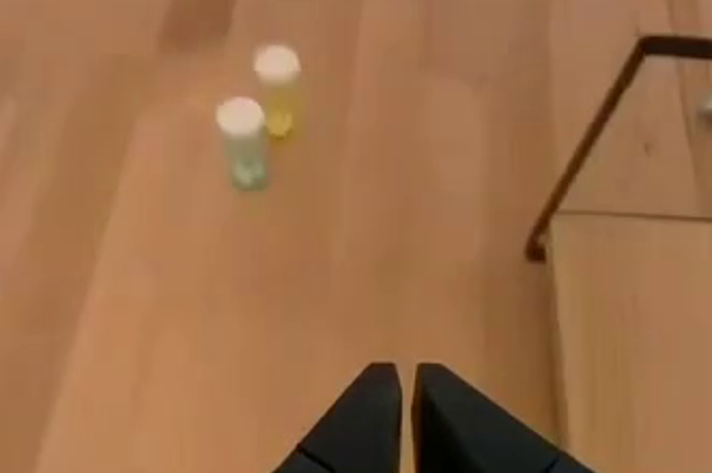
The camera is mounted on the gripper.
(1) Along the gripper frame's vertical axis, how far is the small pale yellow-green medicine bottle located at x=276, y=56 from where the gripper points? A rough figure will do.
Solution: up by 0.04 m
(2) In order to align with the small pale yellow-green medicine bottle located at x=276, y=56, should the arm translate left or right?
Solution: left
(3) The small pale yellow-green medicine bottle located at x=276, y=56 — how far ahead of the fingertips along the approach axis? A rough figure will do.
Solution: roughly 0.34 m
